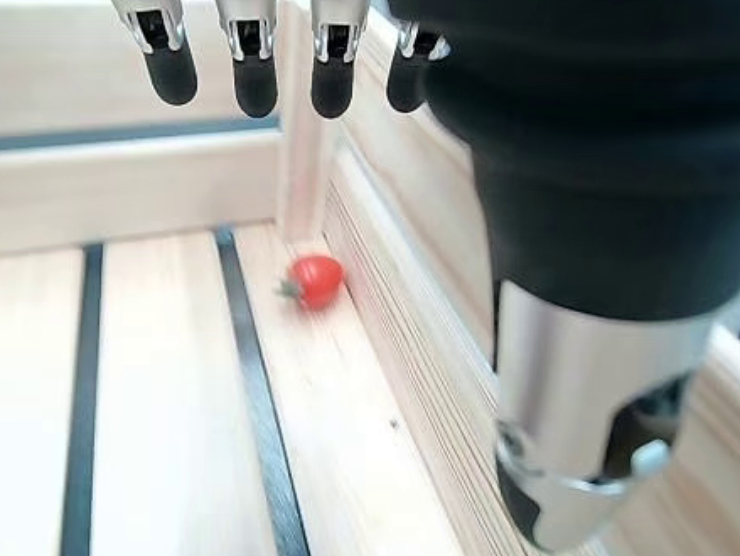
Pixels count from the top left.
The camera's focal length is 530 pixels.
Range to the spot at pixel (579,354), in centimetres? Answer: About 7 centimetres from the camera.
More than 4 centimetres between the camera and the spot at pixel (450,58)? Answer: yes
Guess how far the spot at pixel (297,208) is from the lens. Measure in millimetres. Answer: It's about 319 millimetres away.
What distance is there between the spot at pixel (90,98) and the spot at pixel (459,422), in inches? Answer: Roughly 10 inches in a straight line.
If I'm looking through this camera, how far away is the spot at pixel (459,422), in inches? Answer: Somewhere near 8 inches.
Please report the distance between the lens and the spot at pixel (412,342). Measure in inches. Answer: Its depth is about 10 inches.
